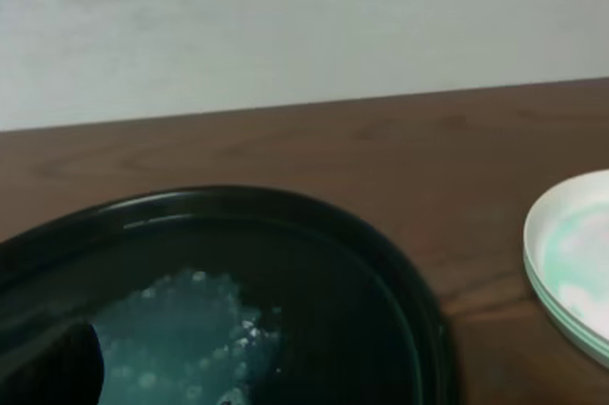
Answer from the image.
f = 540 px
What's the along-axis gap between the gripper tips and the glossy black round tray at pixel column 354, row 387? Answer in a sentence. Answer: It's 13.7 centimeters.
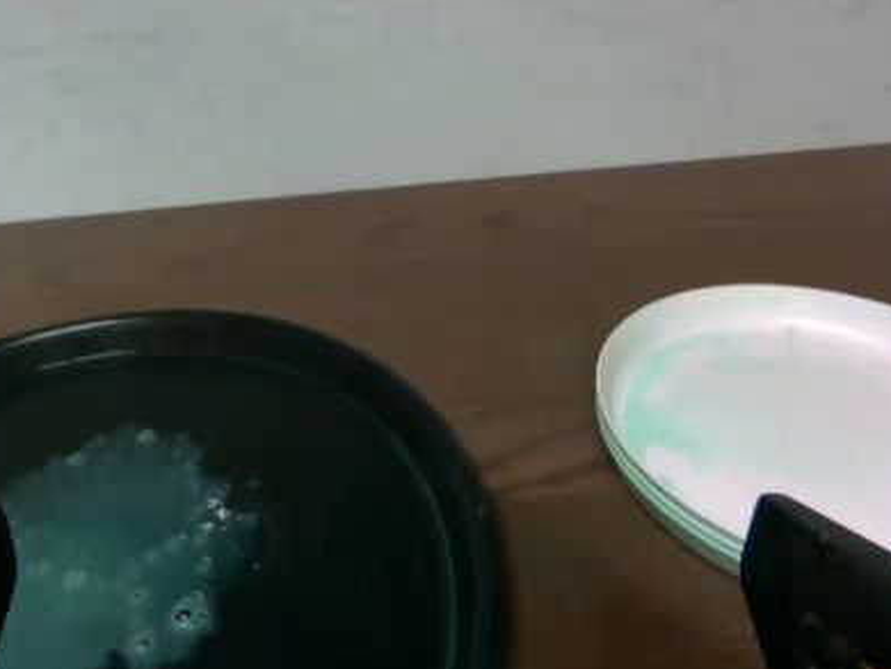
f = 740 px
What's the along-axis gap between the gripper tips and the plate at pixel column 791, row 391? Answer in a sentence. Answer: It's 22.4 centimeters.
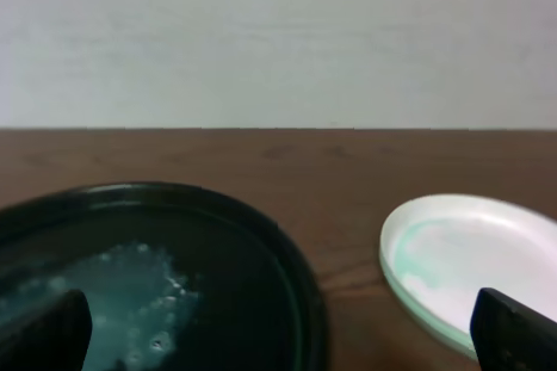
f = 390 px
What's the along-axis gap between the gripper tips and the plate at pixel column 464, row 242? Answer in a sentence. Answer: It's 23.5 centimeters.
